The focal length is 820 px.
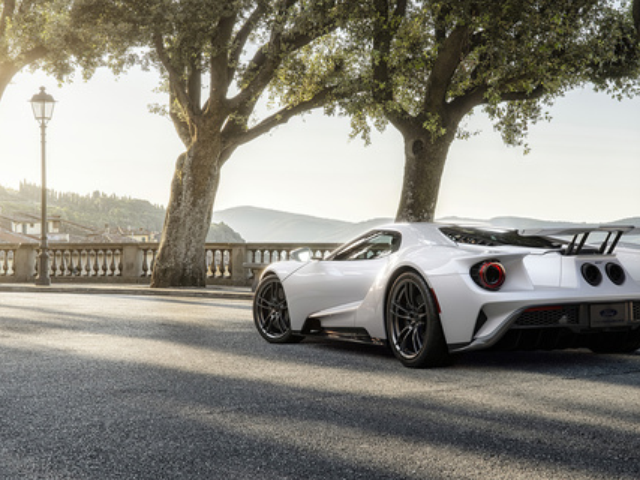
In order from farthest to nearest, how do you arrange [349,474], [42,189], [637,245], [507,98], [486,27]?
[42,189], [507,98], [486,27], [637,245], [349,474]

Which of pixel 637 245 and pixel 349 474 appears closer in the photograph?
pixel 349 474

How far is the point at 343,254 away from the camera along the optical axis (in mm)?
8022

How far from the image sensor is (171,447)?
4174 millimetres

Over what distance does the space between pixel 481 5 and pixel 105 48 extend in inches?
403

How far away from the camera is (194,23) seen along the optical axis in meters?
19.8

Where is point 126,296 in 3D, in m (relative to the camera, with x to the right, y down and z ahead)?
(-4.56, 1.33, 19.63)

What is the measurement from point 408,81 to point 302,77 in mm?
3568

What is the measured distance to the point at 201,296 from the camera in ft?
65.1

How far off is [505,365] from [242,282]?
18.2 meters

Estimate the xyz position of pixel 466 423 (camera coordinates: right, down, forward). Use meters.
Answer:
(0.84, 1.05, 4.66)

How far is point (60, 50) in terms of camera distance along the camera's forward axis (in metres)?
21.3

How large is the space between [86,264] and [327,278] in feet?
72.9

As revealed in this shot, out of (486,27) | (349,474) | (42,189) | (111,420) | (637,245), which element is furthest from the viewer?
(42,189)

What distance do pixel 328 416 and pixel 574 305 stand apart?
7.95 ft

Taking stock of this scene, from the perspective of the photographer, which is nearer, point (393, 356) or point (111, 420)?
point (111, 420)

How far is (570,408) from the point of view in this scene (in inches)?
199

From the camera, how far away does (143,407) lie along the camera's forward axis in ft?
17.3

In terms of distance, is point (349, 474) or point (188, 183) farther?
point (188, 183)

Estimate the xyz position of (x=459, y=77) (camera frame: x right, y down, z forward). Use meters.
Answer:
(3.47, -4.05, 20.27)

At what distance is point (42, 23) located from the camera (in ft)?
78.1

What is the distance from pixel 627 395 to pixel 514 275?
126cm

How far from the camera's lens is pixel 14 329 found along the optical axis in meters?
10.7
